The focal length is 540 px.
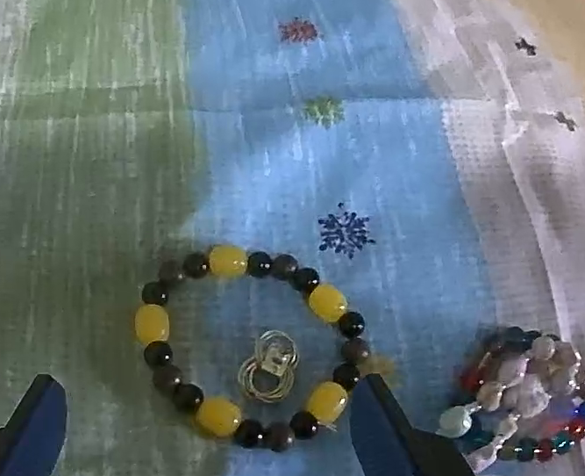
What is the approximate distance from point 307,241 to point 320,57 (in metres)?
0.102

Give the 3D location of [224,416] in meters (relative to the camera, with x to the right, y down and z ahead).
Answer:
(-0.021, 0.057, 0.166)

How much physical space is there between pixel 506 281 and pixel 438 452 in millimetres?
142

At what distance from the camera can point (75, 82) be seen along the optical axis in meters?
0.224

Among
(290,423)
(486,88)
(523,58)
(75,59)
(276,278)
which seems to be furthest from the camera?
(523,58)

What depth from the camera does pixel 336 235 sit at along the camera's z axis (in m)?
0.212

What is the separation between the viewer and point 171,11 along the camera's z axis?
0.256 meters

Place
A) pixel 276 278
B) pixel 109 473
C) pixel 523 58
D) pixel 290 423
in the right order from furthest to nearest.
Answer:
pixel 523 58, pixel 276 278, pixel 290 423, pixel 109 473

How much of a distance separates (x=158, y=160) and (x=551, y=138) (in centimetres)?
19.7

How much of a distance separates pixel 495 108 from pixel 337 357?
15.6cm

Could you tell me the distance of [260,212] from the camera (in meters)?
0.211

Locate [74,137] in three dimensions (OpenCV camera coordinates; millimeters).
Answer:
(-90, -43, 210)

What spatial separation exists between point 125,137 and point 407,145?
0.405 feet

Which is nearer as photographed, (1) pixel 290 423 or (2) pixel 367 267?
(1) pixel 290 423

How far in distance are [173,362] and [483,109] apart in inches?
7.56

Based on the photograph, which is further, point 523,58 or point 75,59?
point 523,58

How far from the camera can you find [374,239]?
8.43 inches

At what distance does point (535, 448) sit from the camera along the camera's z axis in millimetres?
182

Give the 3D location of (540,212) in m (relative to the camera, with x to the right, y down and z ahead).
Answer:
(0.117, -0.012, 0.234)

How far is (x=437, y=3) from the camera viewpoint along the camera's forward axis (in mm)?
297

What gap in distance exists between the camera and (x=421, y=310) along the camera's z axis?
0.667 feet

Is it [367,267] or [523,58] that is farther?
[523,58]

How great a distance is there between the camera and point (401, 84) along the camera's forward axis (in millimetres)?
256
